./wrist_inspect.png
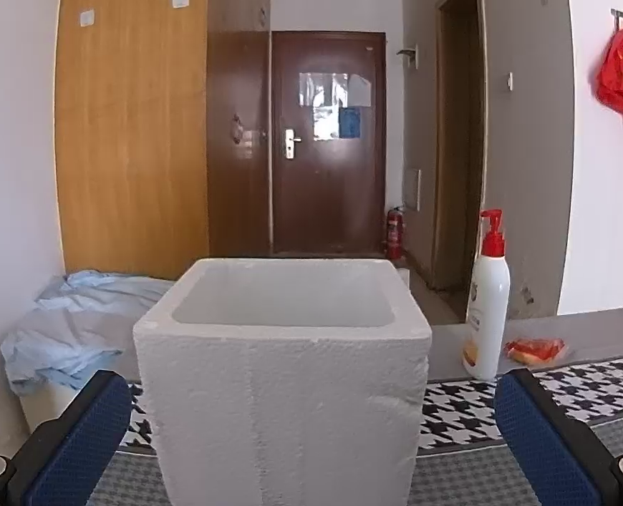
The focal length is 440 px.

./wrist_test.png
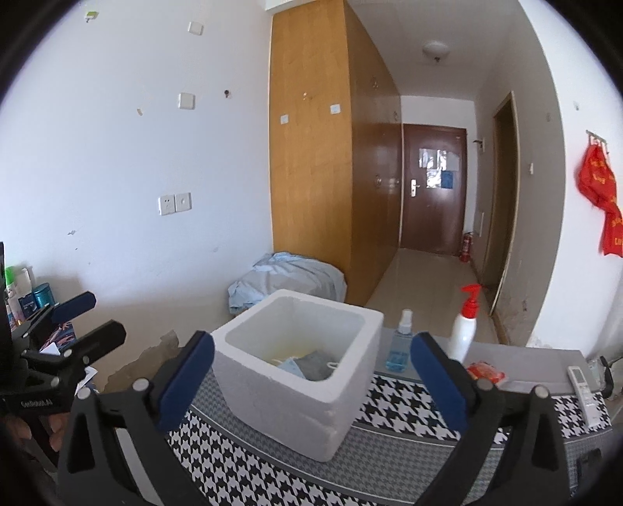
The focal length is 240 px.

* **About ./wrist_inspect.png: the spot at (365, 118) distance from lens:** 3.8 m
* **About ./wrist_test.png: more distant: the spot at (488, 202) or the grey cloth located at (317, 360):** the spot at (488, 202)
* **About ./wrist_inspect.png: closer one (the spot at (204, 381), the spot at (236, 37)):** the spot at (204, 381)
